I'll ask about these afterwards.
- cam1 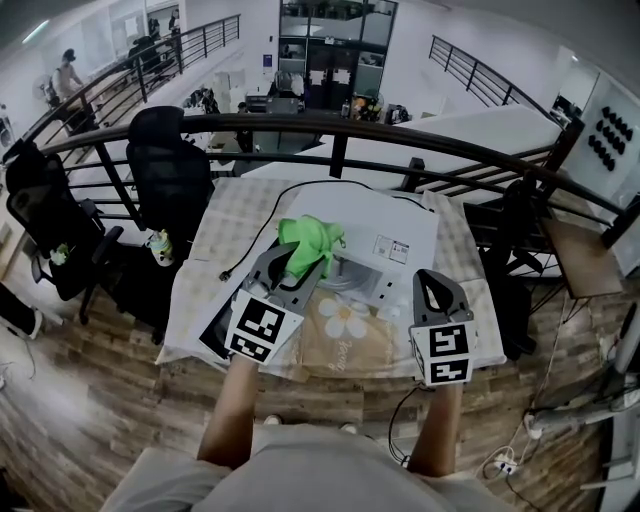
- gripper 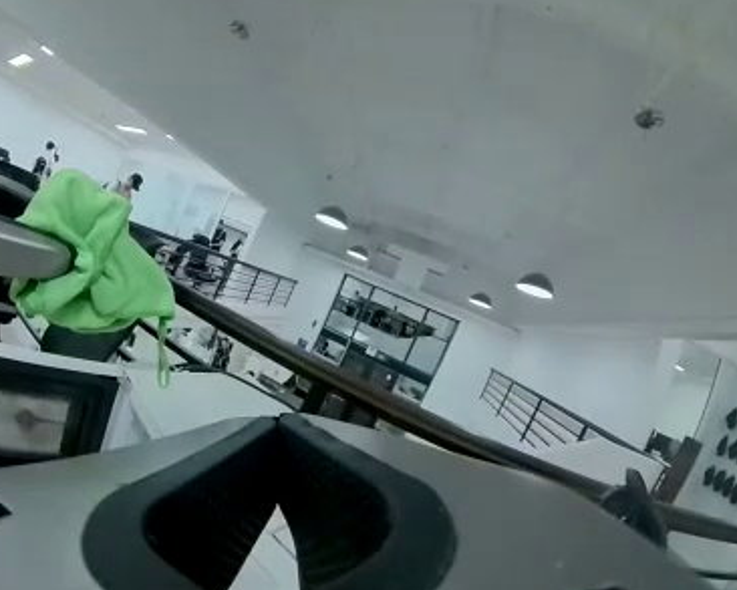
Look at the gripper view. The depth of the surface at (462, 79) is 282 cm.
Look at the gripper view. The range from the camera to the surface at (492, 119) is 327 cm.
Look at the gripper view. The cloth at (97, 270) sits 14 cm from the camera.
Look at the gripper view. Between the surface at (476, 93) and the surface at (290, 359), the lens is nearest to the surface at (290, 359).
